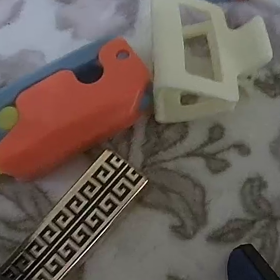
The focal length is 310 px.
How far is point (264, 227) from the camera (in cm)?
11.0
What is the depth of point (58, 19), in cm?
15.5
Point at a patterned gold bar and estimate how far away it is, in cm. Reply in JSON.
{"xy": [63, 243], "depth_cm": 10.5}
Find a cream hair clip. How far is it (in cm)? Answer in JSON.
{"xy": [198, 62], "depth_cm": 11.3}
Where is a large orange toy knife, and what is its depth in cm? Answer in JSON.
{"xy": [63, 112], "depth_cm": 11.4}
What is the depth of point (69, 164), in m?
0.129
